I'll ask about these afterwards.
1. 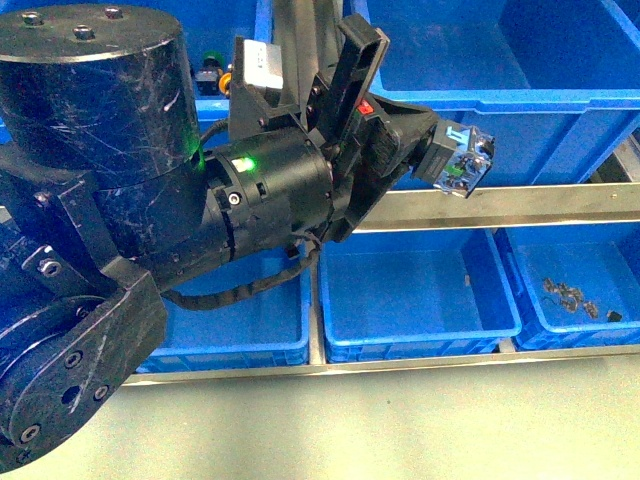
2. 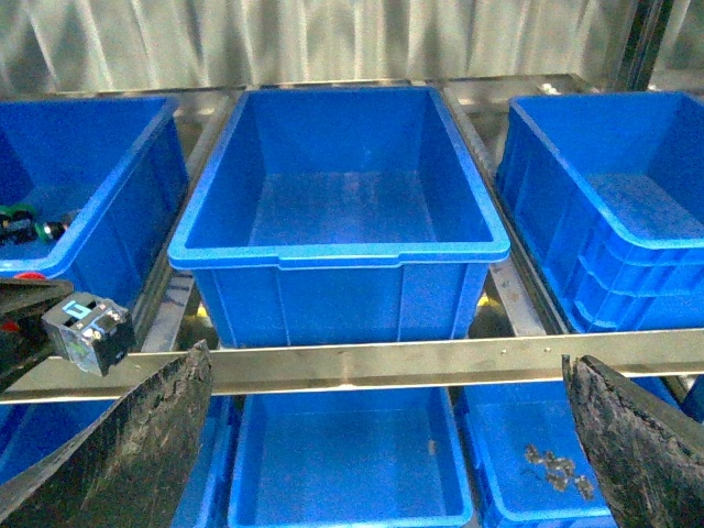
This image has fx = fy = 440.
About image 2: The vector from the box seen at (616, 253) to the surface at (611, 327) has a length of 10.6 centimetres.
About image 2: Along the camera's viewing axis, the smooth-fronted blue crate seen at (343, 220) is 76.8 centimetres out.
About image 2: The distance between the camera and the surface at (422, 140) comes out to 82.2 centimetres.
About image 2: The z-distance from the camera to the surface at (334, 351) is 53.4 centimetres.
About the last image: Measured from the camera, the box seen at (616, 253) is 47.8 centimetres away.
